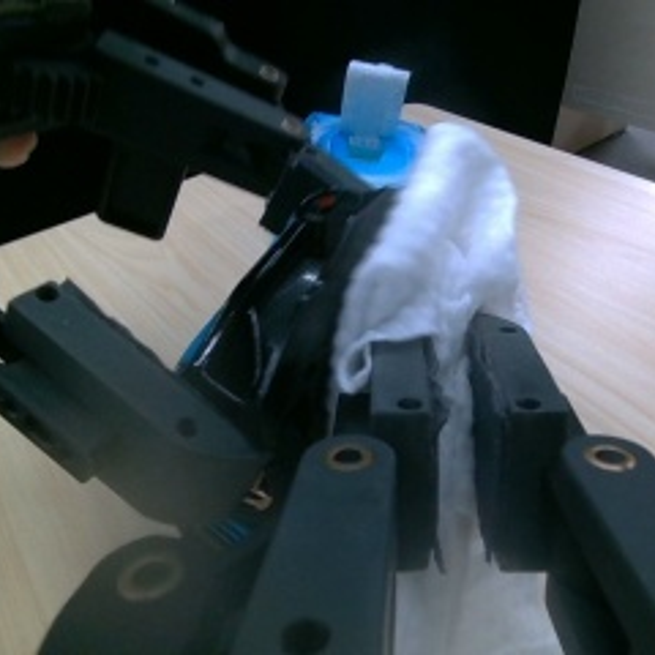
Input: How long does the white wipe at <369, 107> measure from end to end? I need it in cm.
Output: Roughly 5.8 cm.
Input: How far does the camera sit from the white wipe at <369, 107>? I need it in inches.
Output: Roughly 14.6 in.
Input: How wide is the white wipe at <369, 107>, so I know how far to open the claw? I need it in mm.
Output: Roughly 36 mm.
